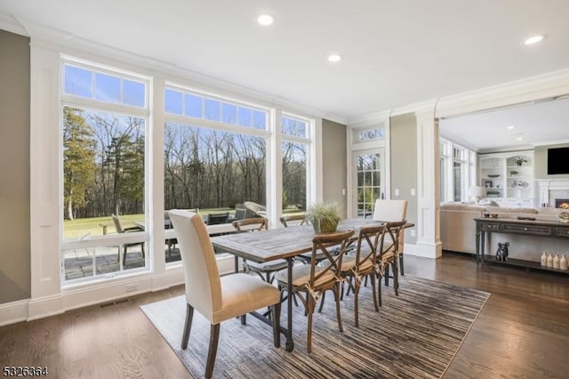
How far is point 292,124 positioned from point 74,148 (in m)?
3.42

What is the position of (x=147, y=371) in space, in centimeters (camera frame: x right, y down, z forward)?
(-94, 124, 190)

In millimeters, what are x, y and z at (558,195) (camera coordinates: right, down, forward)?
(8426, 178, 8570)

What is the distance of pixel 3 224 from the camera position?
2.57 meters

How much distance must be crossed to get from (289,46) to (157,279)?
3.15 m

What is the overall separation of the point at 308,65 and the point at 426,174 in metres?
3.03

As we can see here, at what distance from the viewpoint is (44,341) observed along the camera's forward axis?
7.47ft

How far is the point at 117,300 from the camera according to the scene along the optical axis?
3113 mm

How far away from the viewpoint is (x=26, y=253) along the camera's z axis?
2674mm

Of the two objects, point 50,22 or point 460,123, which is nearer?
point 50,22

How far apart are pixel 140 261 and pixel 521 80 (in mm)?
5703

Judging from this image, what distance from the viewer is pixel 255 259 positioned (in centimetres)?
203

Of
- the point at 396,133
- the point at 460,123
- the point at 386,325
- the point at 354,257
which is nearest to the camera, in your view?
the point at 386,325

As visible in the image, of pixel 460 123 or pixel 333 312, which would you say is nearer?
pixel 333 312

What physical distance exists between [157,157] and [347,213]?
4.20 m

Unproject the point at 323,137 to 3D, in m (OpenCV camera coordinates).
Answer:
(0.79, -1.07, 5.73)

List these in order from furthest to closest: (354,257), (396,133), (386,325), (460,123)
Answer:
1. (460,123)
2. (396,133)
3. (354,257)
4. (386,325)

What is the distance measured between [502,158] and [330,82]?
9.33 meters

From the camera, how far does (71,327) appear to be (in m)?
2.50

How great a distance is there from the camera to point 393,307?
9.48 ft

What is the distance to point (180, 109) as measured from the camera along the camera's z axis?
12.4ft

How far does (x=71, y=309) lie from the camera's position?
2889 millimetres
